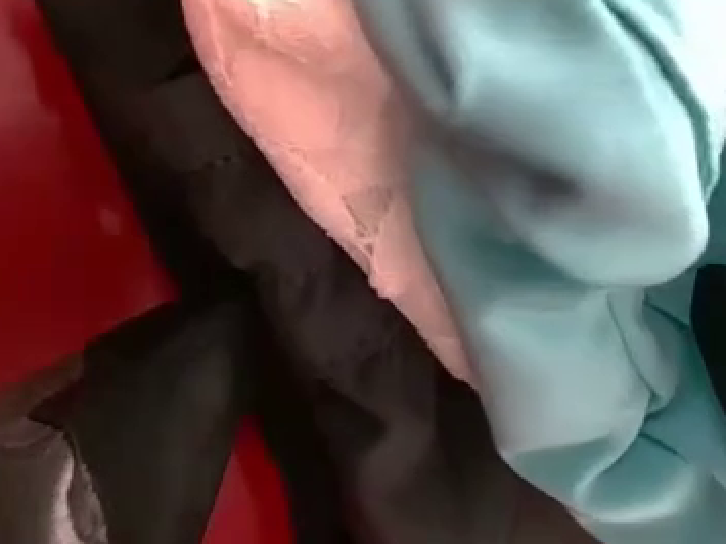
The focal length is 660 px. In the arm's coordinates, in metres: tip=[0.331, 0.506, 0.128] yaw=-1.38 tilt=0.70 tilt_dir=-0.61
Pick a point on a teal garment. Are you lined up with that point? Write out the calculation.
Teal garment: at (618, 363)
Going straight down, the gripper lands at: (478, 300)
Offset right in the picture ≈ 0.004 m
Offset up in the picture ≈ -0.008 m
Picture right, in the arm's axes = (cos(yaw), sin(yaw)) = (cos(-1.38), sin(-1.38)) = (0.190, -0.982)
Picture up, in the arm's axes = (-sin(yaw), cos(yaw)) = (0.982, 0.190)
Move = offset right × picture right + offset up × picture up = 0.004 × (0.190, -0.982) + (-0.008) × (0.982, 0.190) = (-0.007, -0.005) m
Goal = tip + move = (0.331, 0.506) + (-0.007, -0.005) = (0.324, 0.501) m
Distance to move = √((-0.007)² + (-0.005)²) = 0.009 m
Lined up (within 0.02 m)? 0.009 < 0.02, so yes
